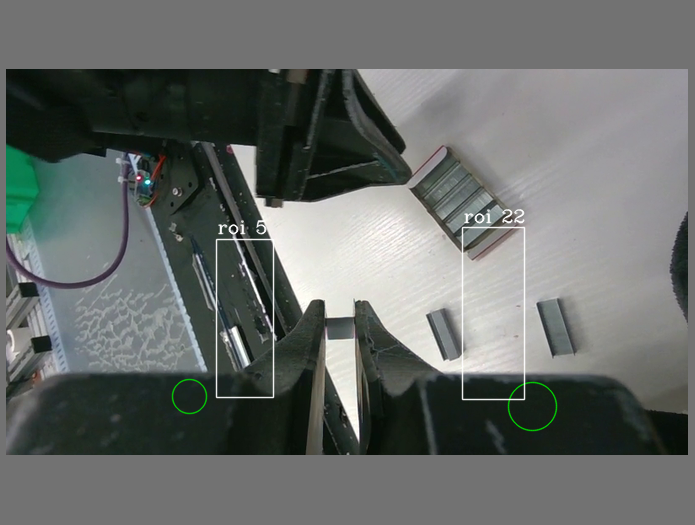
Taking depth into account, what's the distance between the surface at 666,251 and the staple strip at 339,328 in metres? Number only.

0.198

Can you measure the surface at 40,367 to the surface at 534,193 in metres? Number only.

0.849

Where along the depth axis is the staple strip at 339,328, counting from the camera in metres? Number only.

0.139

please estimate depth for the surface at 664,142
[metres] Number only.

0.205

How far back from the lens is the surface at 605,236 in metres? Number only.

0.220

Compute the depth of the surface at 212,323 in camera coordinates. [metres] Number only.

0.406

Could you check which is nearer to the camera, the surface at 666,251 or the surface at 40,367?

surface at 666,251

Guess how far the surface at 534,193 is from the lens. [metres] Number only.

0.239

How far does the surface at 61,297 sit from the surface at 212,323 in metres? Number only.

0.392

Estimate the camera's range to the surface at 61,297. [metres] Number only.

0.610

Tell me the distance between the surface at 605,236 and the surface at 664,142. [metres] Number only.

0.058

